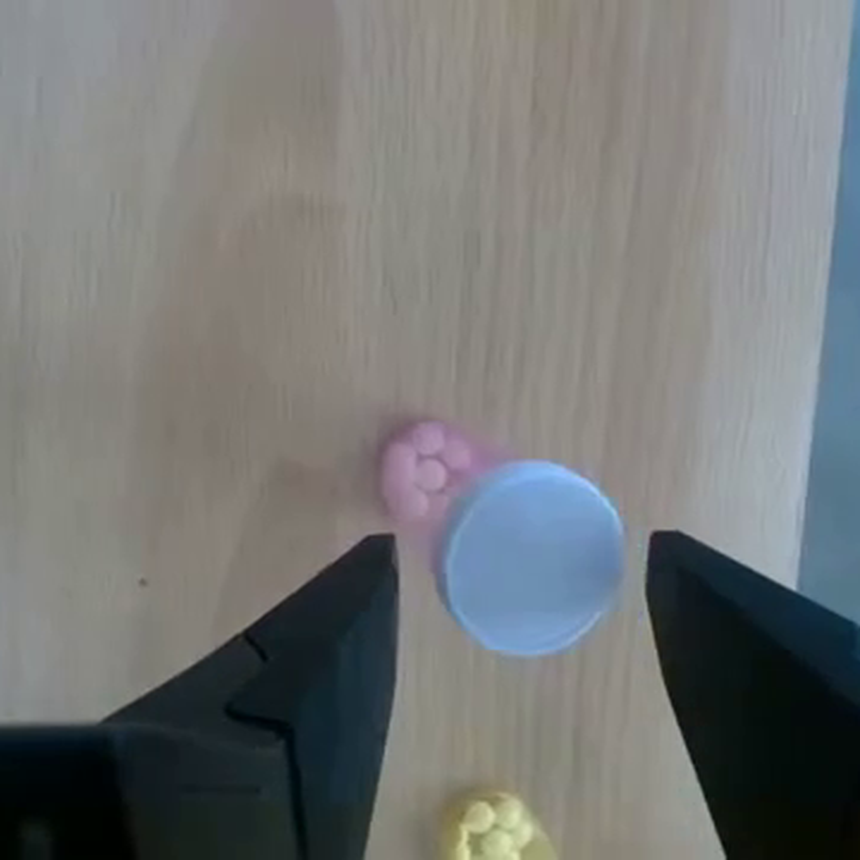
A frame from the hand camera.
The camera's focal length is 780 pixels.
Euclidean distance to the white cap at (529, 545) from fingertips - 0.5 cm
